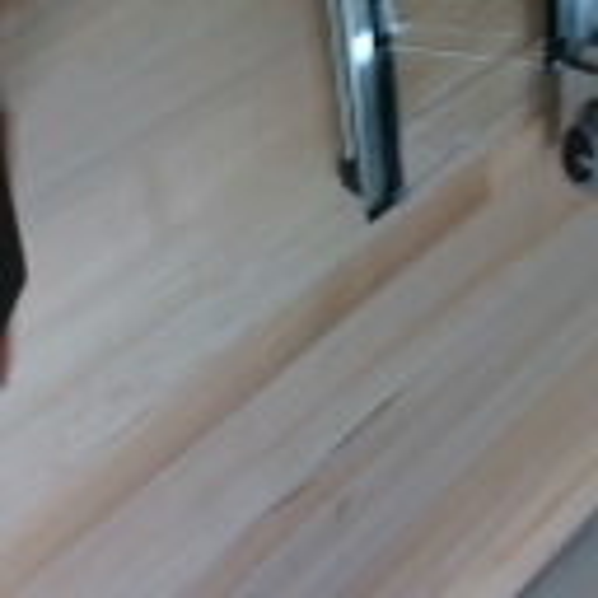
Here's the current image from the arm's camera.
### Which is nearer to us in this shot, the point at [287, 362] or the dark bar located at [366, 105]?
dark bar located at [366, 105]

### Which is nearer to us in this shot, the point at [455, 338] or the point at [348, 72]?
point at [348, 72]

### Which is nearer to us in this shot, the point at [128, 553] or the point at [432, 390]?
point at [128, 553]

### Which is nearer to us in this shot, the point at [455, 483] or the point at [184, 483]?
point at [184, 483]

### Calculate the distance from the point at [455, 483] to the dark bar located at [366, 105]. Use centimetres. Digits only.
32.1

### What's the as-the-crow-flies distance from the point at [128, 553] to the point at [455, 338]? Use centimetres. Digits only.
28.1

